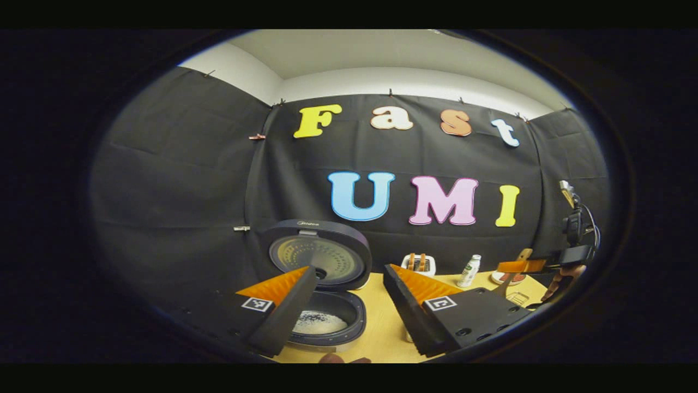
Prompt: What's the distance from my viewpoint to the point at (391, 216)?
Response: about 87.3 cm

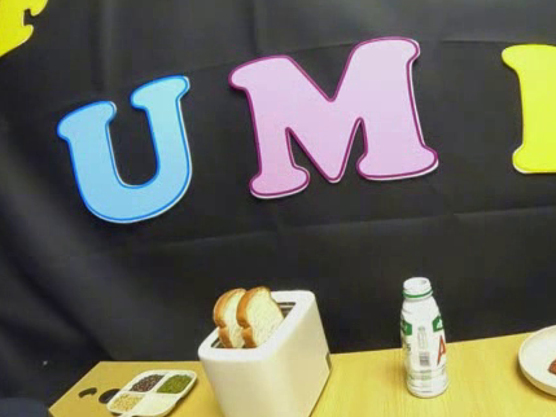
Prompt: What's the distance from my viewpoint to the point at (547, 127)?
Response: about 73.2 cm

